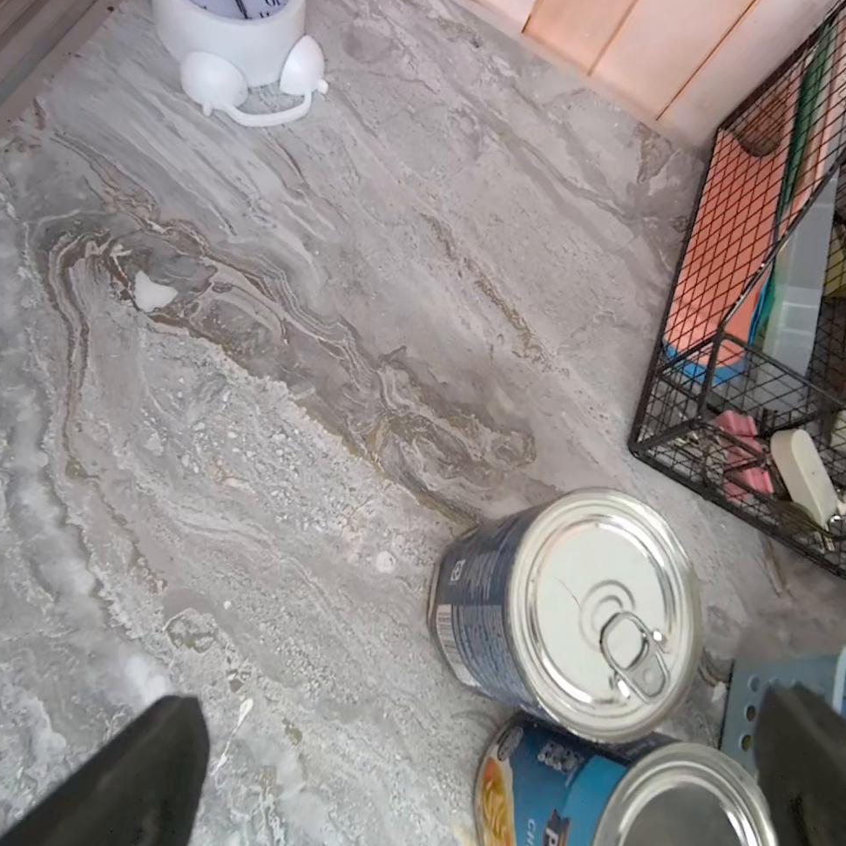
Prompt: Checking alignment with the white-lidded can at (563, 608): does the arm go left or right?
Response: right

Prompt: Looking down the gripper's axis, how far ahead of the tips is the white-lidded can at (563, 608)?
Response: 3.9 inches

